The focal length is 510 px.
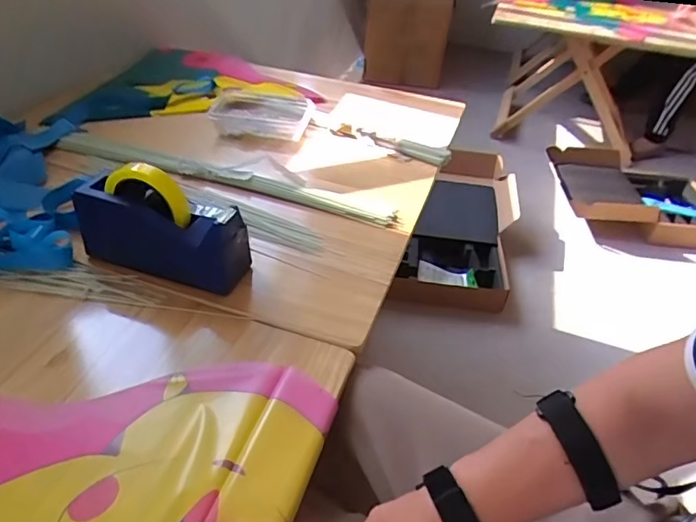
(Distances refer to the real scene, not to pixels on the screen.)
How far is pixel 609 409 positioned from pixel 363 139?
27.45 inches

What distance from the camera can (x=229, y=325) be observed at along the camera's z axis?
606 mm

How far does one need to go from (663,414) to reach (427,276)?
3.637ft

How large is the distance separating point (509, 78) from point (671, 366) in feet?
7.681

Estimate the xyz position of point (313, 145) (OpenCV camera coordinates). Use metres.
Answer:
(-0.065, -0.221, 0.973)

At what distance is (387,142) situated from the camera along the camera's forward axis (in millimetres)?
909

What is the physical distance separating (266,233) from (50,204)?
30.3cm

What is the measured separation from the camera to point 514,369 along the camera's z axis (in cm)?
138.3

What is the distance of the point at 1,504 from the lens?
16.23 inches

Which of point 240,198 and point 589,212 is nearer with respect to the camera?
point 240,198

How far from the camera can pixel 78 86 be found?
1.414 m

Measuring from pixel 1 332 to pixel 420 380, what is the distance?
1049mm

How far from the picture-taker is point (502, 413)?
1.400 meters

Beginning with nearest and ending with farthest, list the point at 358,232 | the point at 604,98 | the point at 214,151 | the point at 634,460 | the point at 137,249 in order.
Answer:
the point at 634,460 → the point at 137,249 → the point at 358,232 → the point at 214,151 → the point at 604,98

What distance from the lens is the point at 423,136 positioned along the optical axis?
118.3 cm

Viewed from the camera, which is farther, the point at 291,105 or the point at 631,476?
the point at 291,105

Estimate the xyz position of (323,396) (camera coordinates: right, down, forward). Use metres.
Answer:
(-0.024, 0.136, 0.511)

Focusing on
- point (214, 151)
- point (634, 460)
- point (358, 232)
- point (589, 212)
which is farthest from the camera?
point (589, 212)

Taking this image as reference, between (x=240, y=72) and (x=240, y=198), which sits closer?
(x=240, y=198)

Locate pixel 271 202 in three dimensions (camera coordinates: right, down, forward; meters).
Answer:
(-0.118, -0.089, 0.782)

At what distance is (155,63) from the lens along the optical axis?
109.2cm

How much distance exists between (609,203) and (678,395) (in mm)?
1404

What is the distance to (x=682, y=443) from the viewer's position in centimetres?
31.8
